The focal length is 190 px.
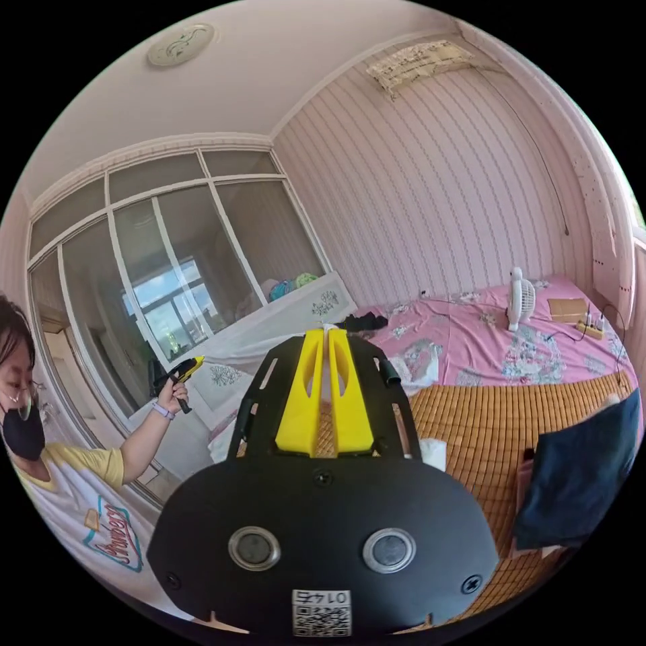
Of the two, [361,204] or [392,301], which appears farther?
[392,301]

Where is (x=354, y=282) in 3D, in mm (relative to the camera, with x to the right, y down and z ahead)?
(366, -557, 2223)

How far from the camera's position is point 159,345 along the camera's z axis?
1.047 meters

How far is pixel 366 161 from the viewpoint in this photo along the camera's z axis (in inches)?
52.95

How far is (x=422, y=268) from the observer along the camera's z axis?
1.625 m

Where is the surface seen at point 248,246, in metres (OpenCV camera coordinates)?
(-0.738, -0.809, 1.674)

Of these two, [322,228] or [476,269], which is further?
[322,228]

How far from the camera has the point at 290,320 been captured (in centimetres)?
172.1

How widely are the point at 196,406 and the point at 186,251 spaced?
3.986ft

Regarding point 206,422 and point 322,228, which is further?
point 322,228

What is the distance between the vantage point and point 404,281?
1.820m

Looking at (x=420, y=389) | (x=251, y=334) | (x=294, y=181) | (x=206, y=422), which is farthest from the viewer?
(x=294, y=181)

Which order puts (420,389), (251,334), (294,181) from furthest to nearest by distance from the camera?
(294,181)
(251,334)
(420,389)

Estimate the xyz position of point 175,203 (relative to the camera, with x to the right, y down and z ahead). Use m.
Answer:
(-1.287, -1.086, 1.116)

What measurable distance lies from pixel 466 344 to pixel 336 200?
184.8 centimetres

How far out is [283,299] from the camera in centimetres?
172.7

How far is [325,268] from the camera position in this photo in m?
2.285

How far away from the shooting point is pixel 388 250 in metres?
1.751

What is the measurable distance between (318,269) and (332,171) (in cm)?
115.5

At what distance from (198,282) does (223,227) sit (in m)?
0.573

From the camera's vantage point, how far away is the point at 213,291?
55.44 inches

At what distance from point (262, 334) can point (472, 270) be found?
190.9 centimetres

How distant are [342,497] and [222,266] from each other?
5.824 feet
